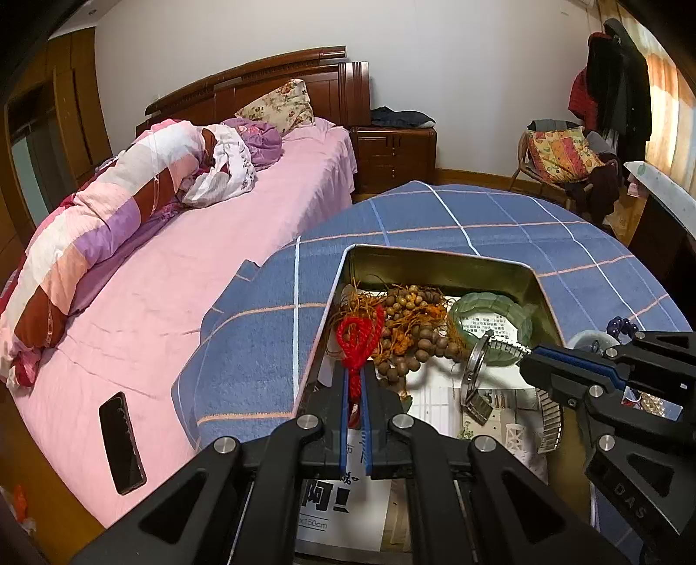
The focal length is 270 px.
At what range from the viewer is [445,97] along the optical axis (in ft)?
4.738

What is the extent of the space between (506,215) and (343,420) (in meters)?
0.343

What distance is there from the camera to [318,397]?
0.313ft

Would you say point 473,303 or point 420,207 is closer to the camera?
point 473,303

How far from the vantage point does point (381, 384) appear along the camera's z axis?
0.491ft

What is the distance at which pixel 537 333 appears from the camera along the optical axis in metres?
0.158

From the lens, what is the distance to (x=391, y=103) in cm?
153.7

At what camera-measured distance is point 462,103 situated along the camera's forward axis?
145.4 cm

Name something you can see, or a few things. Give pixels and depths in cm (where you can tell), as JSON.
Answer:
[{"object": "red cord", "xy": [359, 337]}, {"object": "tin", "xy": [440, 257], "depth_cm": 19.1}]

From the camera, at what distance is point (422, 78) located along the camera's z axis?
1.362 m

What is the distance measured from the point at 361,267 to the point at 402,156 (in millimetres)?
1570

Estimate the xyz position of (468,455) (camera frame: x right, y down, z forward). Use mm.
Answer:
(34, 45, 63)

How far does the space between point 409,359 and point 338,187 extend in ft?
3.456

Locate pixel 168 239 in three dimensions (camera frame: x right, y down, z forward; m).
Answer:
(-0.520, -0.173, 0.620)

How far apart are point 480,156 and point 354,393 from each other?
7.465 feet

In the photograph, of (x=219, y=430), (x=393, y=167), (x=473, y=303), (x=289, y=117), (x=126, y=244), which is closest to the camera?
(x=219, y=430)

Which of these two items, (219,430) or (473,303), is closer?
(219,430)

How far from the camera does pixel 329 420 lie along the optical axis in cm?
8.1
